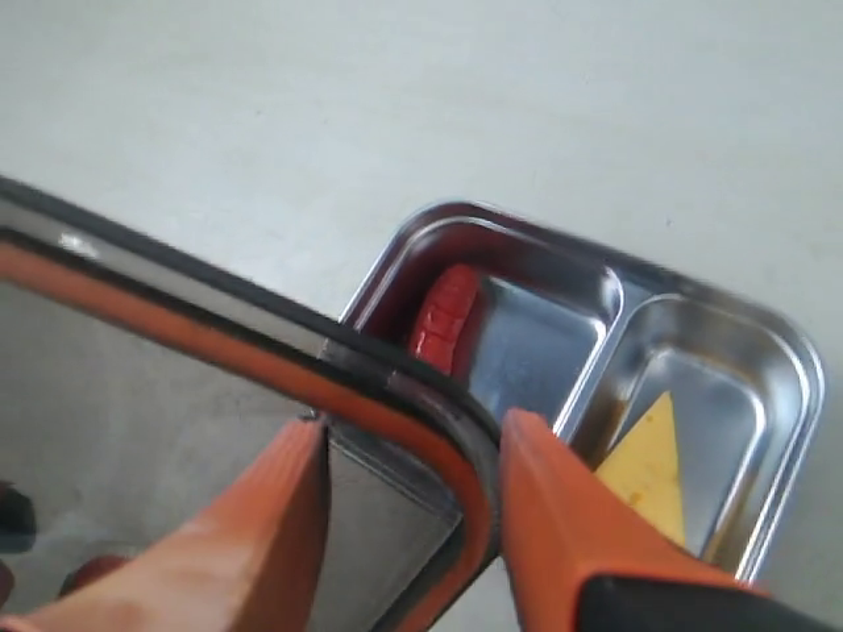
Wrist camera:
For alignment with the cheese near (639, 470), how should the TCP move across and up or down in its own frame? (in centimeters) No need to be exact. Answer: right by 10, then down by 11
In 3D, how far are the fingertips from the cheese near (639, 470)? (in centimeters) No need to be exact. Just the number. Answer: 21
